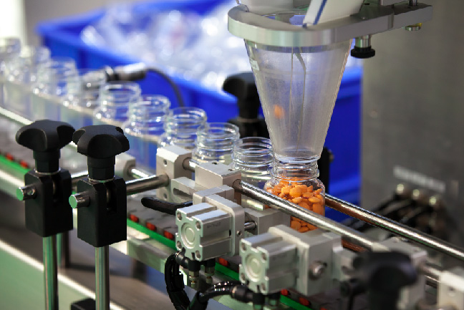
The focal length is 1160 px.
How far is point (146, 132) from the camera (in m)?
1.457
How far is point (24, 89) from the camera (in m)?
1.658
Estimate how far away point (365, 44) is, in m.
1.094
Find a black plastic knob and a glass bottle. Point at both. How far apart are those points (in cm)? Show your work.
Black plastic knob: pixel (46, 142), depth ≈ 115.8 cm
Glass bottle: pixel (146, 127), depth ≈ 145.4 cm
Gap across the image ≈ 8.1 cm
Depth gap = 145.4 − 115.8 = 29.6 cm
Straight-line distance = √(gap across the image² + depth gap²) = √(8.1² + 29.6²) = 30.7 cm
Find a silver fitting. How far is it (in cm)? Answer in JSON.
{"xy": [288, 260], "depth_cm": 101.0}
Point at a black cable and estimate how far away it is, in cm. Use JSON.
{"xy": [171, 84], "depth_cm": 174.5}
